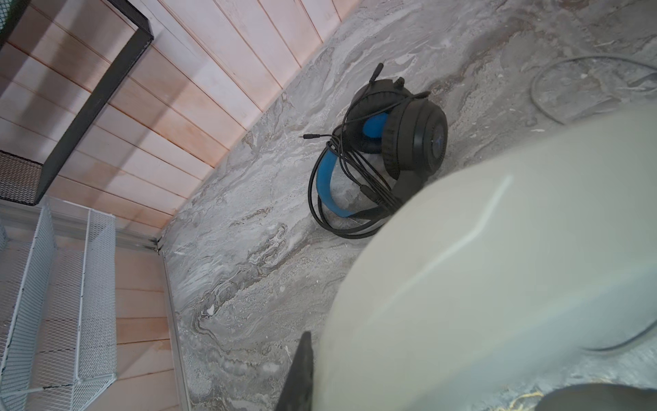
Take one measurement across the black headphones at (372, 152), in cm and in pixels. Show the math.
True size ≈ 24.0 cm
Opposite edges: (311, 211), (428, 100)
Size in the image = √((428 − 311)² + (211 − 100)²) = 161 px
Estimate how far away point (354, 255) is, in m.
0.357
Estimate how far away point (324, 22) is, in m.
0.562
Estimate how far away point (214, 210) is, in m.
0.562
